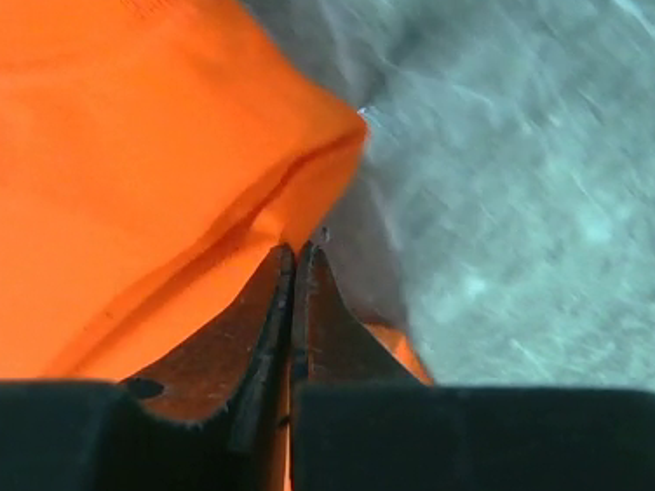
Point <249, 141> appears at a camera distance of 169mm.
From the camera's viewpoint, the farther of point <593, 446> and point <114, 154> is point <114, 154>.
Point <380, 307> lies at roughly 205mm from the camera.
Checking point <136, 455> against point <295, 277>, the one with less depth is point <136, 455>.
